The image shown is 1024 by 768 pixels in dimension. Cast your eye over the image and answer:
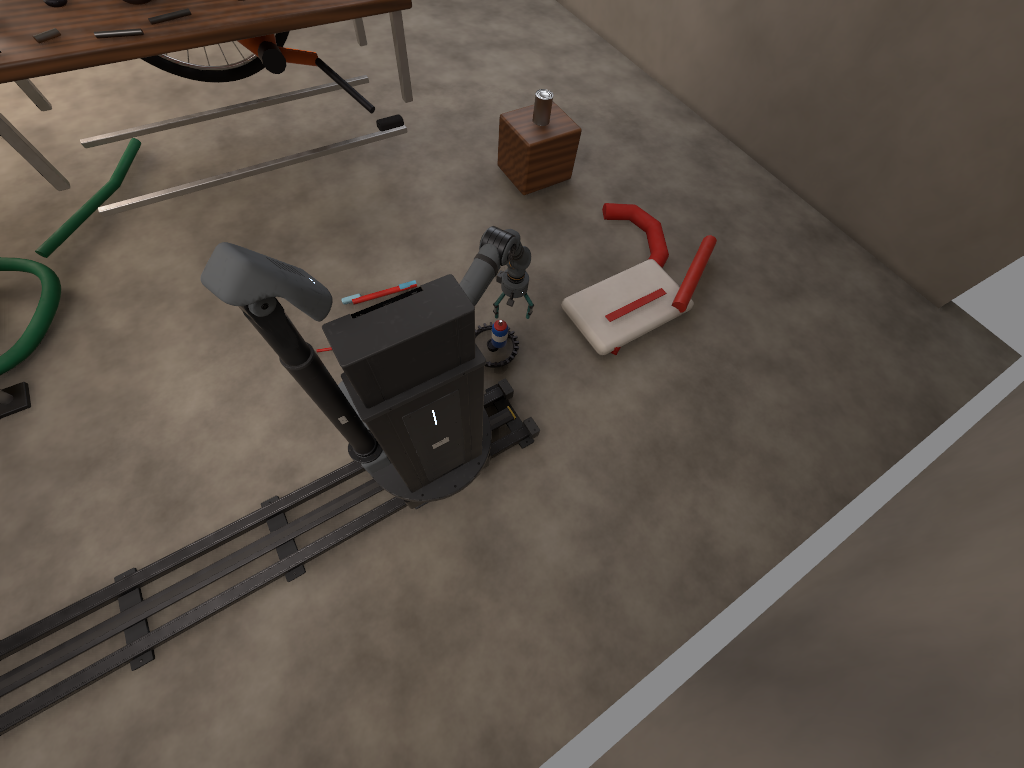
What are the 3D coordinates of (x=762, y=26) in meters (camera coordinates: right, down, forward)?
(1.394, -1.989, 2.291)

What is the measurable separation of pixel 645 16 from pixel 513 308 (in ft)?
8.268

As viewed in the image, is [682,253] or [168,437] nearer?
[168,437]

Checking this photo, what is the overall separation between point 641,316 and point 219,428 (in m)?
1.832

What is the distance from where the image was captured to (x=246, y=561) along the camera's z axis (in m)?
1.377

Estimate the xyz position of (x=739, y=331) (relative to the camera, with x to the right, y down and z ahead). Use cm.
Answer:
(110.7, -25.6, 200.4)

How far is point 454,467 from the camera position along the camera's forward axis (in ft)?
4.313

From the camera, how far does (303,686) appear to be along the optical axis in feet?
4.129

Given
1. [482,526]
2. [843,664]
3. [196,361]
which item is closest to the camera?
[843,664]

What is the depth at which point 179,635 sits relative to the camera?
129.3cm

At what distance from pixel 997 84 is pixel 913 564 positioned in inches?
79.11

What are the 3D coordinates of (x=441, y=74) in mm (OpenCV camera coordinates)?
(-483, -2122, 2824)

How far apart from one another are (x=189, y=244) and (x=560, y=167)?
1.932 m

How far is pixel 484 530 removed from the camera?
1.502 metres

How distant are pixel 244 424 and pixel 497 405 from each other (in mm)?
996

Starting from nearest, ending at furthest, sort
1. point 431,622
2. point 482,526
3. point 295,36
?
point 431,622 → point 482,526 → point 295,36

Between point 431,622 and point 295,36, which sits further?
point 295,36

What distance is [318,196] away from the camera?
86.97 inches

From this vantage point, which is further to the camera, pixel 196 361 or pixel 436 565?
pixel 196 361

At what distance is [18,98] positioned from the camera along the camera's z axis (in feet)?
7.840

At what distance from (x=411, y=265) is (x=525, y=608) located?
5.217ft

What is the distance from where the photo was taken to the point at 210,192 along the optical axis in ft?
7.100

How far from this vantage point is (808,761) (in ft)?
2.555
